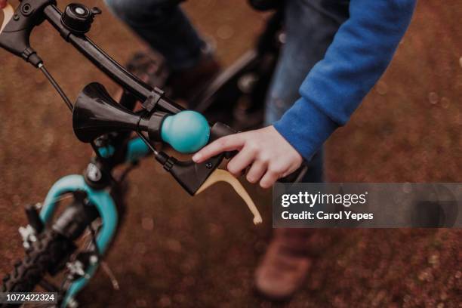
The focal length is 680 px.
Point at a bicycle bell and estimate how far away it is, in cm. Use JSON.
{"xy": [78, 17], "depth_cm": 72.7}
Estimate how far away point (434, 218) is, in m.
0.928
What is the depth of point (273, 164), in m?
0.742
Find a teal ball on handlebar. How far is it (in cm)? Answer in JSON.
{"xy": [186, 131], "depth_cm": 68.2}
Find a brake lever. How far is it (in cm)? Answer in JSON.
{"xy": [209, 172], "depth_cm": 73.5}
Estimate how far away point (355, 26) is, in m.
0.734
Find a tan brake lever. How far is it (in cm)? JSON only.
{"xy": [237, 188], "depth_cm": 74.0}
